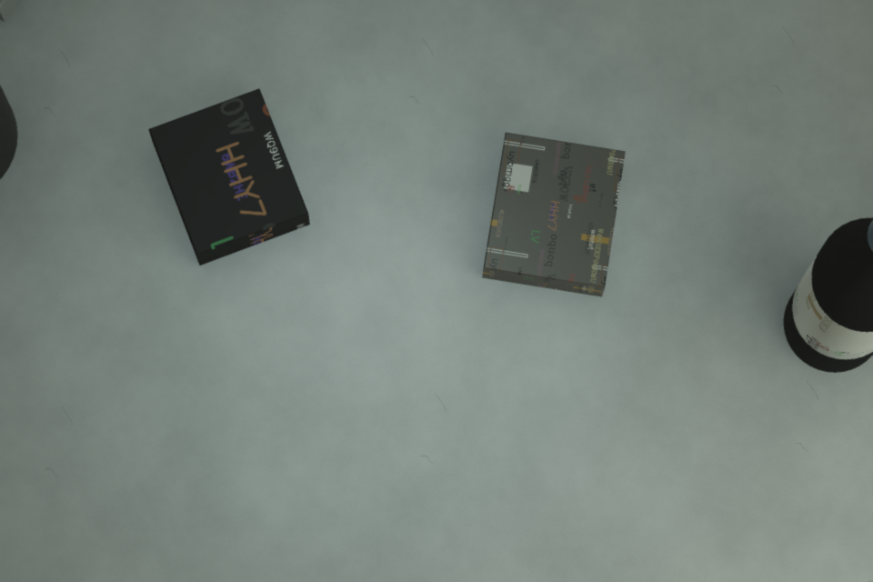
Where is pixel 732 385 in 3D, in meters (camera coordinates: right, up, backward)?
(0.177, -0.056, -1.638)

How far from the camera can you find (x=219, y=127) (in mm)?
1641

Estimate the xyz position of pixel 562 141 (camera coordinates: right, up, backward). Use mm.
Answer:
(76, 90, -1645)

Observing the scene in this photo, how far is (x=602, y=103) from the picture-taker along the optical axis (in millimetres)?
1677

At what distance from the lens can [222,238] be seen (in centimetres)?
162.5

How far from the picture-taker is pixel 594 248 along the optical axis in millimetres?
1630

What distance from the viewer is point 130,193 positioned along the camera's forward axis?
166.0 cm

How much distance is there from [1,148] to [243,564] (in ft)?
0.935

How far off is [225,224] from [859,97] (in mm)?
396

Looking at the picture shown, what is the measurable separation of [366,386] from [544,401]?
0.348 ft

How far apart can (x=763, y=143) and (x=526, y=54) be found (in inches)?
6.08

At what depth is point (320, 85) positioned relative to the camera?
5.502 feet

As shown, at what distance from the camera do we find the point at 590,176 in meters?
1.640

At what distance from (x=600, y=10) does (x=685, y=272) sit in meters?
0.173

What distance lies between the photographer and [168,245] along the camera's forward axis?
1.653 meters

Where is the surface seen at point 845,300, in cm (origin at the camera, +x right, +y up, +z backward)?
(22.3, -0.5, -149.8)

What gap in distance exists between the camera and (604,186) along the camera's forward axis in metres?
1.639

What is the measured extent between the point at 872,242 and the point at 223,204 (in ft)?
1.339
